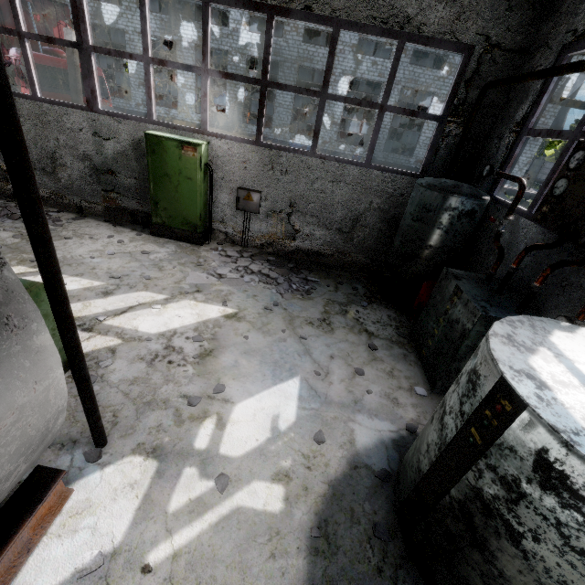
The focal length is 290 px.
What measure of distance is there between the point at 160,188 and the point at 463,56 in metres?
7.11

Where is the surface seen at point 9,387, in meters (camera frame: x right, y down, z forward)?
(-1.48, 0.49, 1.53)

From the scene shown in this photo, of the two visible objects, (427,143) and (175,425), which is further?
(427,143)

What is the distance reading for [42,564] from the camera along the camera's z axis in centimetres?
238

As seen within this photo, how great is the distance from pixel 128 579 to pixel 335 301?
17.3ft

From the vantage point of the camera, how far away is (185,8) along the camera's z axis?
23828 millimetres

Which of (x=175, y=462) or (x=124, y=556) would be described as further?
(x=175, y=462)

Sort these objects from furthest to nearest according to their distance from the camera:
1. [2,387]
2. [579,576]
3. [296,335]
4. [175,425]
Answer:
[296,335]
[175,425]
[579,576]
[2,387]

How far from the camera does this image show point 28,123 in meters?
7.21

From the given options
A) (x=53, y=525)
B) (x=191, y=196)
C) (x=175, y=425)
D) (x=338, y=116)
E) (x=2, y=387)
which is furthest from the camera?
(x=338, y=116)

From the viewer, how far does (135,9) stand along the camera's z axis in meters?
24.2

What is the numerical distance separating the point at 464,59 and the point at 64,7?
17.9 metres

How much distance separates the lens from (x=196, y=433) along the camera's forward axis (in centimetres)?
351

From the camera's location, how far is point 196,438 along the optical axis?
136 inches

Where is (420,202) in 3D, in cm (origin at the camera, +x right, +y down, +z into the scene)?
(257, -181, 589)

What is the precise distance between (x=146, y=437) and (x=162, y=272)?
3.85 m

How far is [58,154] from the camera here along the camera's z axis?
752cm

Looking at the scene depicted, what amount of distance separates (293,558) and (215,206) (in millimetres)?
7255

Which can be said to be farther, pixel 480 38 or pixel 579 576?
pixel 480 38

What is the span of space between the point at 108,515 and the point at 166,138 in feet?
22.6

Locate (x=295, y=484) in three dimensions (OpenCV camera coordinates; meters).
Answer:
(0.04, 2.12, 3.22)

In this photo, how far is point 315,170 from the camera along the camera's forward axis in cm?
707

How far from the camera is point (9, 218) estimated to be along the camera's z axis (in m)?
7.21
